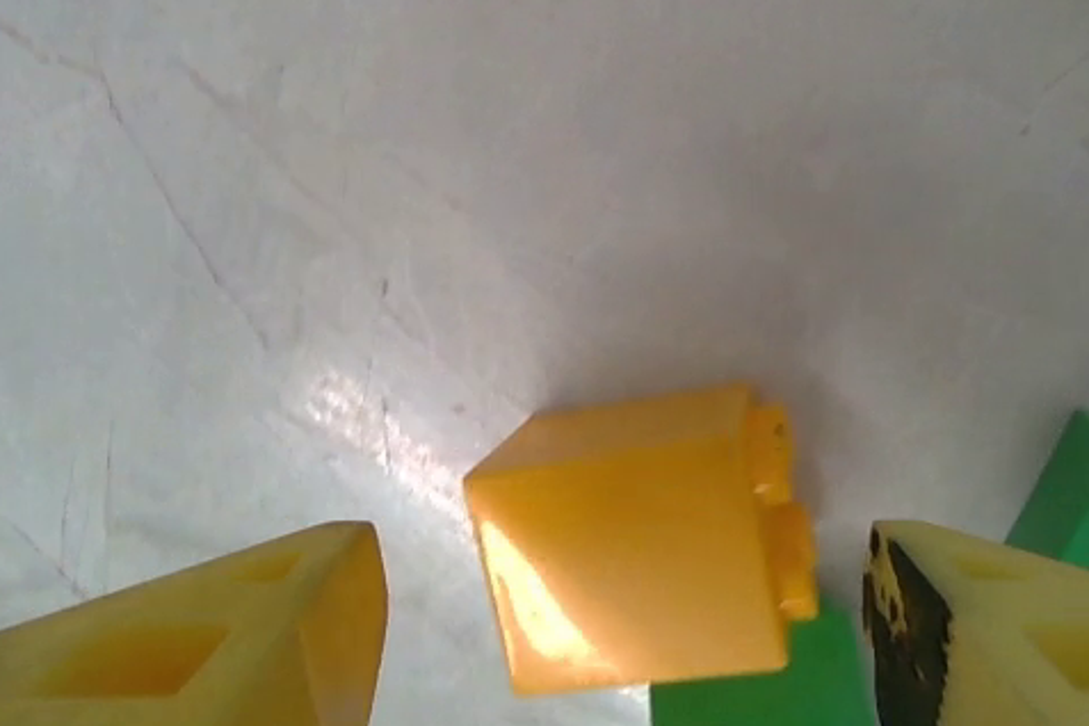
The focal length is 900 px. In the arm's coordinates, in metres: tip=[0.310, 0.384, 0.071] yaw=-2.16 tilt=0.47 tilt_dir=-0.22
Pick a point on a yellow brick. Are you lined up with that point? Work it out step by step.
Yellow brick: at (642, 537)
Where the gripper would land: (655, 497)
Offset right in the image ~ -0.002 m
Offset up in the image ~ -0.005 m
Image right, in the arm's axes = (cos(yaw), sin(yaw)) = (cos(-2.16), sin(-2.16)) = (-0.556, -0.831)
Image up, in the arm's axes = (-sin(yaw), cos(yaw)) = (0.831, -0.556)
Move = offset right * image right + offset up * image up = -0.002 * (-0.556, -0.831) + (-0.005) * (0.831, -0.556) = (-0.003, 0.004) m
New position = tip + move = (0.310, 0.384) + (-0.003, 0.004) = (0.307, 0.388) m
Distance to move = sqrt((-0.003)**2 + 0.004**2) = 0.005 m
Lined up (within 0.02 m)? 0.005 < 0.02, so yes
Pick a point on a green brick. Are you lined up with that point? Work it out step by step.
Green brick: at (738, 711)
Where the gripper would land: (655, 497)
Offset right in the image ~ 0.009 m
Offset up in the image ~ -0.035 m
Image right, in the arm's axes = (cos(yaw), sin(yaw)) = (cos(-2.16), sin(-2.16)) = (-0.556, -0.831)
Image up, in the arm's axes = (-sin(yaw), cos(yaw)) = (0.831, -0.556)
Move = offset right * image right + offset up * image up = 0.009 * (-0.556, -0.831) + (-0.035) * (0.831, -0.556) = (-0.034, 0.012) m
New position = tip + move = (0.310, 0.384) + (-0.034, 0.012) = (0.276, 0.396) m
Distance to move = sqrt((-0.034)**2 + 0.012**2) = 0.036 m
Lined up (within 0.02 m)? 0.036 >= 0.02, so no
